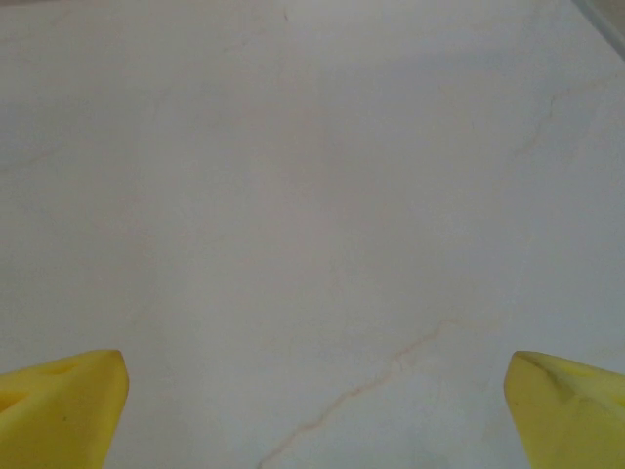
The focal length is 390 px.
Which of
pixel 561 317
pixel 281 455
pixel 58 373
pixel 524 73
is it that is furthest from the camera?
pixel 524 73

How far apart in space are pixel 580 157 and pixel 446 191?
88 mm

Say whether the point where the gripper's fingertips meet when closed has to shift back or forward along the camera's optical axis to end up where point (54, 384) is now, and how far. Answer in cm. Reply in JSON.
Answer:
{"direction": "back", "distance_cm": 2.1}

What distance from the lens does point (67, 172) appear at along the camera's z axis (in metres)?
0.250

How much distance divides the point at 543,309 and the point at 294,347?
0.394 feet

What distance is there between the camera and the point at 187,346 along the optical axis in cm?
18.3

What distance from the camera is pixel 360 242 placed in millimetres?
208

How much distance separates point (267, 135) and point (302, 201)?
0.062 metres

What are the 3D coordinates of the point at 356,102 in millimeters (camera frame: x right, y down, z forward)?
(33, -93, 270)

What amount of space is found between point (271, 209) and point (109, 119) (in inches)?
5.91

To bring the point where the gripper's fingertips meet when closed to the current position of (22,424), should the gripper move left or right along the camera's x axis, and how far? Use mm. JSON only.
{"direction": "left", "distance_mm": 49}

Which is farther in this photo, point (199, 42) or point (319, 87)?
point (199, 42)

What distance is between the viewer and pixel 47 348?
7.33 inches

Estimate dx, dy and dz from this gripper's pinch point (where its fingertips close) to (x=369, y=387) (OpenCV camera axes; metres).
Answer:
(0.025, 0.033, 0.074)

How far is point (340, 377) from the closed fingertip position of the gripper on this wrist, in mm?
84

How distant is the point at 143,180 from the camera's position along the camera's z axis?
0.242 m

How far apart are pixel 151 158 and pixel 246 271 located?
111mm

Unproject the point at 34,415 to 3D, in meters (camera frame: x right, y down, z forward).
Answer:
(-0.048, 0.031, 0.066)

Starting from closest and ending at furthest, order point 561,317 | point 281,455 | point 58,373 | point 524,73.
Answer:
point 58,373 < point 281,455 < point 561,317 < point 524,73

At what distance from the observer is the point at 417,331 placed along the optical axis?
18.0cm

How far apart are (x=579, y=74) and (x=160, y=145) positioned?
11.77 inches

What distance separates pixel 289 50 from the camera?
30.8 cm

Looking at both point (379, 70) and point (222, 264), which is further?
point (379, 70)

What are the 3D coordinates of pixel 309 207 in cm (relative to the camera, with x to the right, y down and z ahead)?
(-0.1, -1.6, 22.2)

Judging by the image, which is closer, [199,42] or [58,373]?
[58,373]

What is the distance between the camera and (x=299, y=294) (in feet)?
0.636

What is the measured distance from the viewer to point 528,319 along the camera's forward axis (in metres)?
0.180
